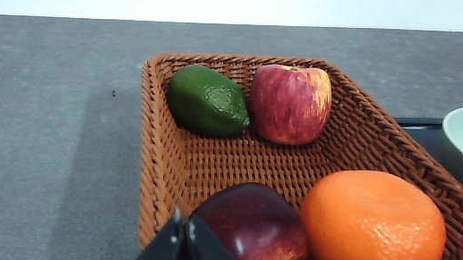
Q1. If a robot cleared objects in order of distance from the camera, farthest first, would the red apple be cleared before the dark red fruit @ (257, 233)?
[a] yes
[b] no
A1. [a] yes

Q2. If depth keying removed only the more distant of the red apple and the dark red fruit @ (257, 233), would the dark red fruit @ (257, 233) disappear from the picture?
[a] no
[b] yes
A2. [a] no

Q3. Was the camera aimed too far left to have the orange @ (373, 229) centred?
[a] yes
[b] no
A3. [a] yes

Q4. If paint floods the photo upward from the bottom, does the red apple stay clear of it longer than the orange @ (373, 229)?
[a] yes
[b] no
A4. [a] yes

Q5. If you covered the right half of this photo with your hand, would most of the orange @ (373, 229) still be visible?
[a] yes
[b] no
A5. [b] no

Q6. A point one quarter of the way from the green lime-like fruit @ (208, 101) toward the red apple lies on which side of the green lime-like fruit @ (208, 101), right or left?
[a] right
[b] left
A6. [a] right

